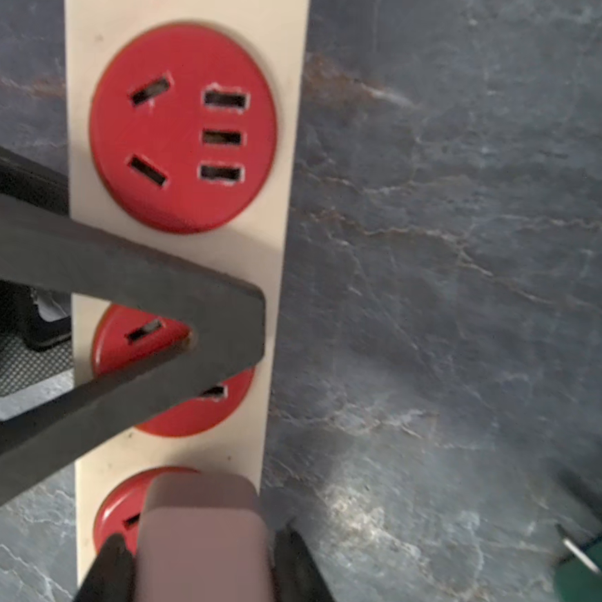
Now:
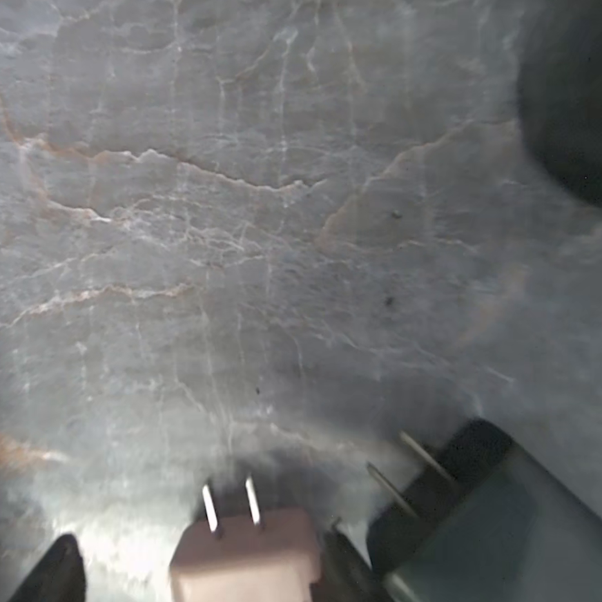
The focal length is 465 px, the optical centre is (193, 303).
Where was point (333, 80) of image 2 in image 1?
out of view
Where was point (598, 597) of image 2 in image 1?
out of view
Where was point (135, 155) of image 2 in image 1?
out of view
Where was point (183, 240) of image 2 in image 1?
out of view
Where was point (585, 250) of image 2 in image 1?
out of view
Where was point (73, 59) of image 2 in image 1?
out of view
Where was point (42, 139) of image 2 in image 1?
out of view
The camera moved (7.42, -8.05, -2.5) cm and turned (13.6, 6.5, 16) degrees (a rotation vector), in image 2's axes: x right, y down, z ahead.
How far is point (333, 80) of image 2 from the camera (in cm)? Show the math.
Match in image 1: out of view, so can't triangulate
Depth: about 14.3 cm
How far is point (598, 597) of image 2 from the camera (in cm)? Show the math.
Match in image 1: out of view, so can't triangulate
Depth: about 10.6 cm
